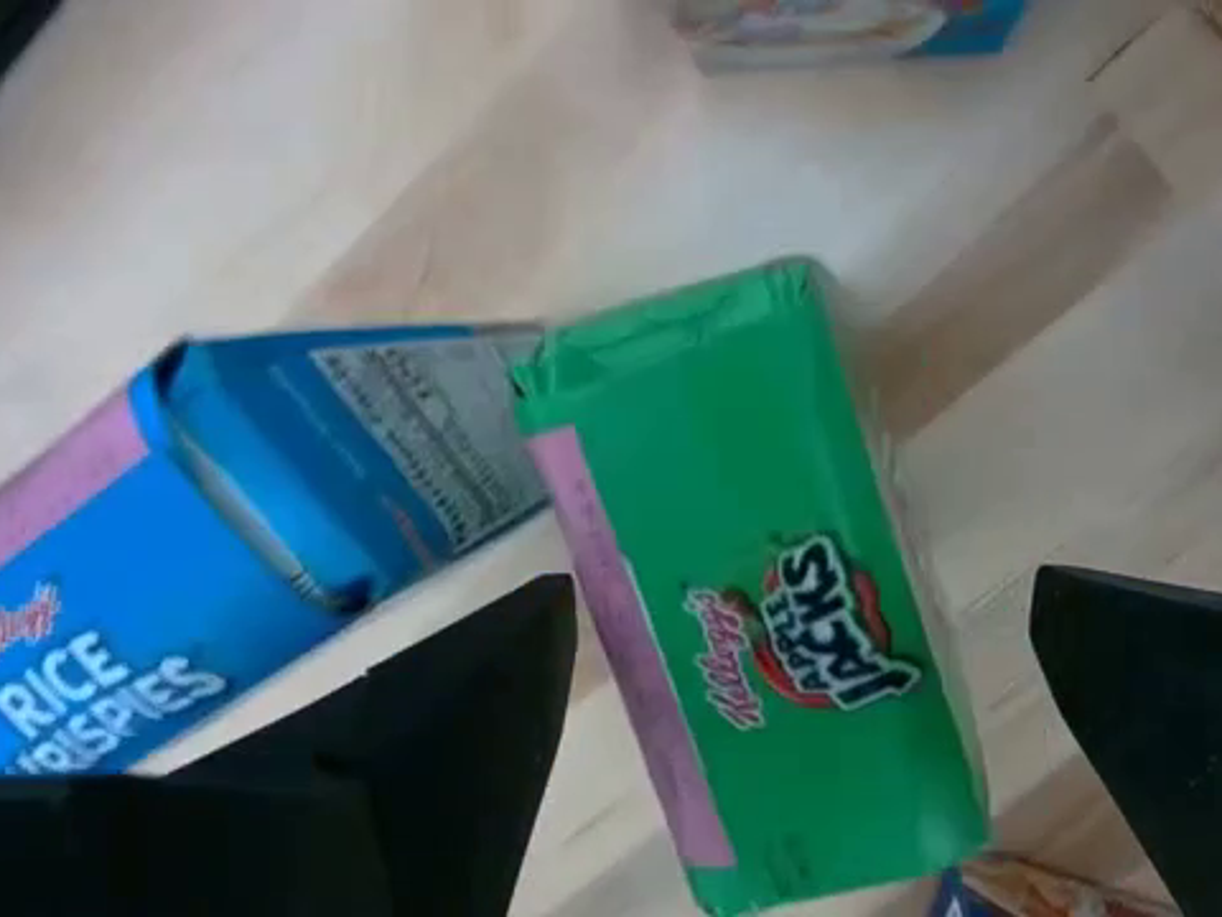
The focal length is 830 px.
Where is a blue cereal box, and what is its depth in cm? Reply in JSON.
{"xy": [296, 467], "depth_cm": 10.0}
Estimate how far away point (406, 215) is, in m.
0.213
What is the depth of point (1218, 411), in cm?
20.0
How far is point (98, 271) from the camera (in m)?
0.224
